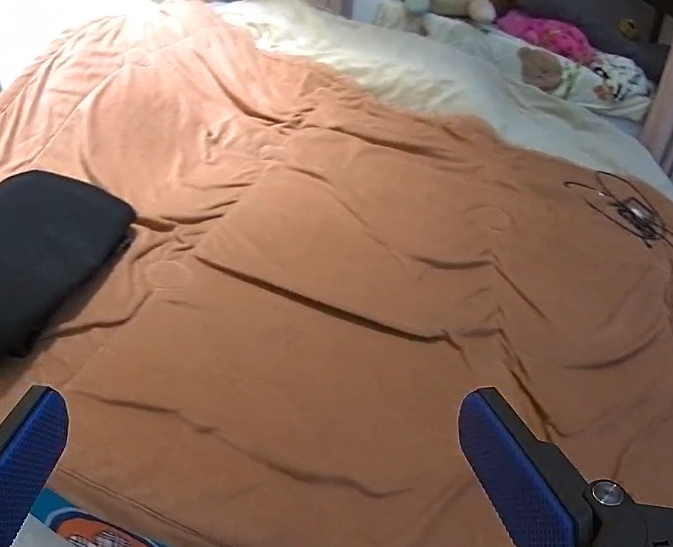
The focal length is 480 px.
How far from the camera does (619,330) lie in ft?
1.938

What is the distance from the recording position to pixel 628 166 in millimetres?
1208

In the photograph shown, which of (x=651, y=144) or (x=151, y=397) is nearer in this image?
(x=151, y=397)

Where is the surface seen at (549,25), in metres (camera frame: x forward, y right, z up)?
(1.583, 0.900, 0.959)

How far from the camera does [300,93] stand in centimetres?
102.1

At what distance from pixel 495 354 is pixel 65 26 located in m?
0.855

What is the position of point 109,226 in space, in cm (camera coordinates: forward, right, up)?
(49.0, -25.6, 5.2)

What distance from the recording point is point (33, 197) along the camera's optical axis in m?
0.477

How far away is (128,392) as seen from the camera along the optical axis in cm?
36.5

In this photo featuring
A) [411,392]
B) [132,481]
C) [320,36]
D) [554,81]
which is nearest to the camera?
[132,481]

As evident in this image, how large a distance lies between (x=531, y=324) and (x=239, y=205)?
42.5cm

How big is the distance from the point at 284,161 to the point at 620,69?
5.049 ft

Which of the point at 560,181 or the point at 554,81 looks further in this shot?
the point at 554,81

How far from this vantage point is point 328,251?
59.5 cm

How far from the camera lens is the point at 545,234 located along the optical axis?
2.464ft

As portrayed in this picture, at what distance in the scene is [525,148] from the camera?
3.414ft

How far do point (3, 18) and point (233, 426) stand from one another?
2.812 feet

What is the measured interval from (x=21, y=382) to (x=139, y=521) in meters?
0.161

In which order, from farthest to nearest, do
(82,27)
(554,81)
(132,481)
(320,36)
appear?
(554,81), (320,36), (82,27), (132,481)

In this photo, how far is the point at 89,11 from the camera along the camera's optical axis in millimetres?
701

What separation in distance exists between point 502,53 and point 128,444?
174.6 centimetres

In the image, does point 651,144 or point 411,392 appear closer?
point 411,392

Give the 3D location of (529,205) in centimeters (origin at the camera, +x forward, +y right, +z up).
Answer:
(81.9, 35.9, 12.0)
